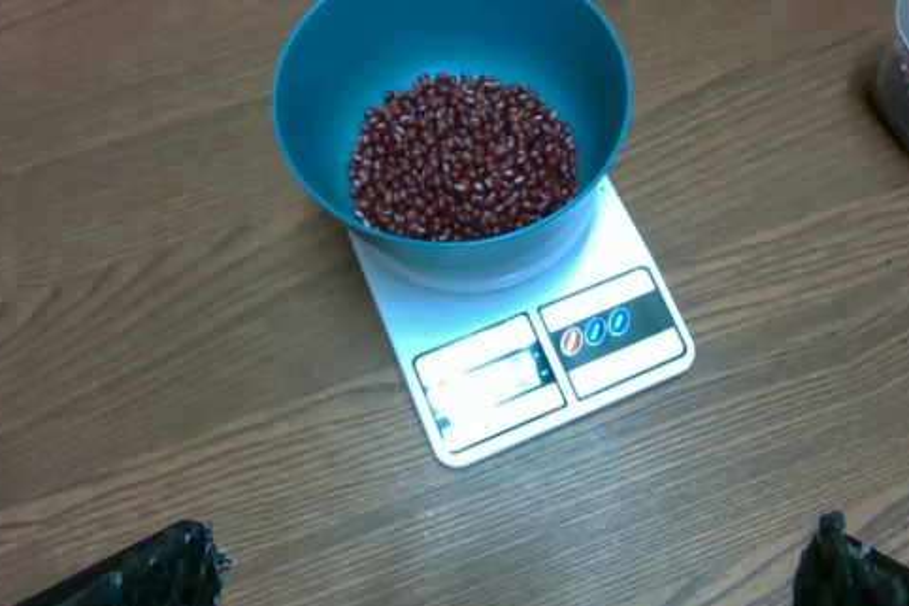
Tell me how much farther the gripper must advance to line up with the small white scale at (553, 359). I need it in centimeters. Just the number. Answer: 22.1
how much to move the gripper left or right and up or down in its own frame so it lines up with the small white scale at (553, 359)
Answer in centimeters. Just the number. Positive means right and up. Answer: (2.0, -8.1)
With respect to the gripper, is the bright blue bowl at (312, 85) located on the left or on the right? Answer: left
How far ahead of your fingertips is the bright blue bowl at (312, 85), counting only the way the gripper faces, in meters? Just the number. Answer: 0.256
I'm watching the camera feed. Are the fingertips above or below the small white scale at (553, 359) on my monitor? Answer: below
